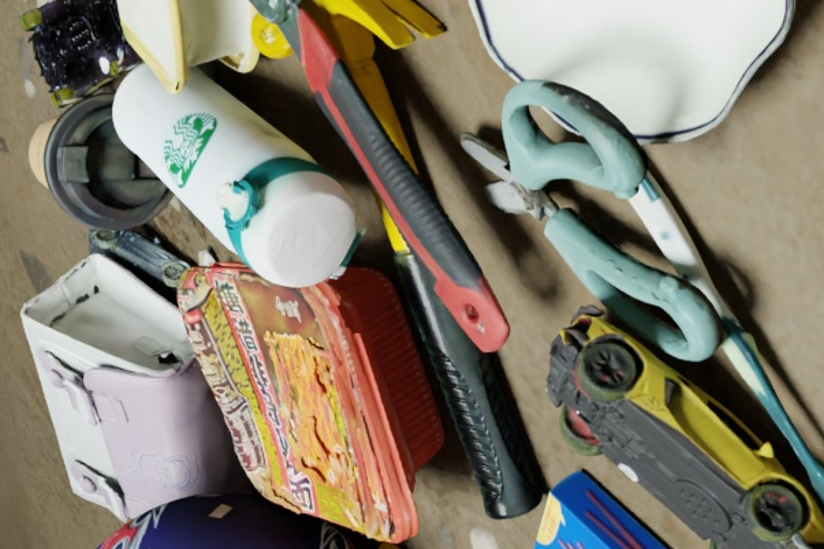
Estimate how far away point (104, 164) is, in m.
0.83
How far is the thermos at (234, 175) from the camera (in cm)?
69.0
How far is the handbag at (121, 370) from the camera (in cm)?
93.5
